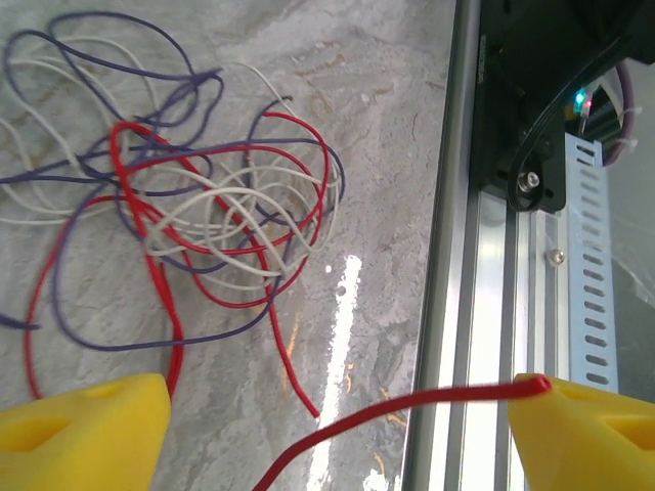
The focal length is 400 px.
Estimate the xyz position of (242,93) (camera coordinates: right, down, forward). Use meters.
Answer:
(-0.047, -0.080, 0.210)

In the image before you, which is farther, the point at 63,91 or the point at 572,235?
the point at 572,235

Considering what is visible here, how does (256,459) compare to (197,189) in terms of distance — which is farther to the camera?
(197,189)

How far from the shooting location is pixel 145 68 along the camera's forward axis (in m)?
0.196

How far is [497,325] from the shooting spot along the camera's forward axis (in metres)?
0.225

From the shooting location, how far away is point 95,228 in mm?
169

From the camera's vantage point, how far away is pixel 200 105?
0.200 m

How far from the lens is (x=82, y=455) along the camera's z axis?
0.211ft

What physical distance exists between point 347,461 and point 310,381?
3.9cm

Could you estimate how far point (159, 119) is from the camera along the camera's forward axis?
0.620ft

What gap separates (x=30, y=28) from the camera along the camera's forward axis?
0.182 m

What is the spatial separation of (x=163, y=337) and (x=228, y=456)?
0.184 ft

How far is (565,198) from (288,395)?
219 millimetres

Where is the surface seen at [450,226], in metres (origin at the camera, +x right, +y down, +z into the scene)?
(0.069, -0.011, 0.234)

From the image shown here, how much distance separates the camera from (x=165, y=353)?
166 millimetres

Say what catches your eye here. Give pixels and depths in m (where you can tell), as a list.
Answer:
- table (389, 123): 0.239 m
- cables (219, 194)
- red strand (410, 400)

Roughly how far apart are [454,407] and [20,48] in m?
0.265

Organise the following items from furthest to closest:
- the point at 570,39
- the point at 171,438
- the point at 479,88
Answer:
the point at 479,88 → the point at 570,39 → the point at 171,438
